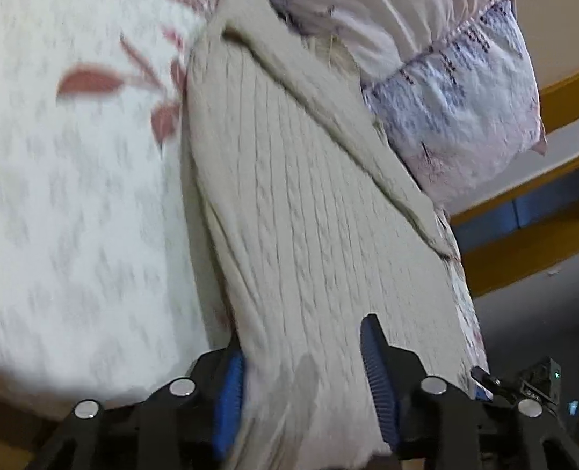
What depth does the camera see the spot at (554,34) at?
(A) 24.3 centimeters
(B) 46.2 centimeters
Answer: (B)
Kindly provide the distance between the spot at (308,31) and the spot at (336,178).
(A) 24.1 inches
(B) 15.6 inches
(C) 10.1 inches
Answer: (C)
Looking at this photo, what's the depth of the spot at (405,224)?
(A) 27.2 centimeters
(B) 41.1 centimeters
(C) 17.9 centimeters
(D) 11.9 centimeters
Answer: (B)
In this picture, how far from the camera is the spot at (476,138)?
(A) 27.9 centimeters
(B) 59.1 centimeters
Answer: (B)
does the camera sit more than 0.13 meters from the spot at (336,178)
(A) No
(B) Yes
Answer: (B)
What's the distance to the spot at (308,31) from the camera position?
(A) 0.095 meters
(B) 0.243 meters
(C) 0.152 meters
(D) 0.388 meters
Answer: (D)
